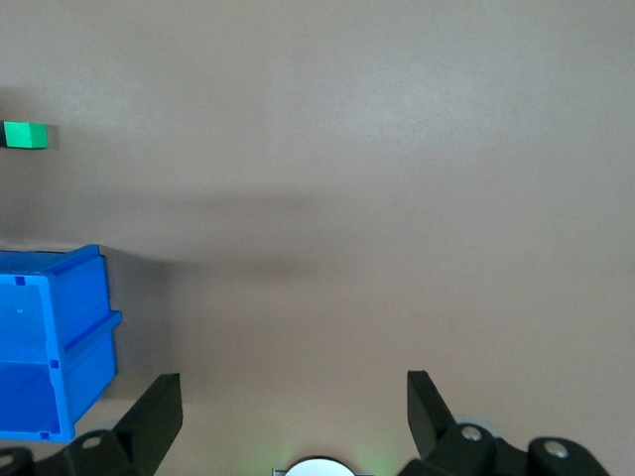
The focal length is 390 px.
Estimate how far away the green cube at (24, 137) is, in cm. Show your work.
Physical span ≈ 3.5 cm
Endpoints: (24, 148), (26, 123)
Span in the image = √((26 - 24)² + (148 - 123)²) = 25 px
Distance from the camera = focal length × physical span / span in the image = 390 × 3.5 / 25 = 54.6 cm
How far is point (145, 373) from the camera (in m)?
0.679
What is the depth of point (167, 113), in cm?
56.3
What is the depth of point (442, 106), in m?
0.533
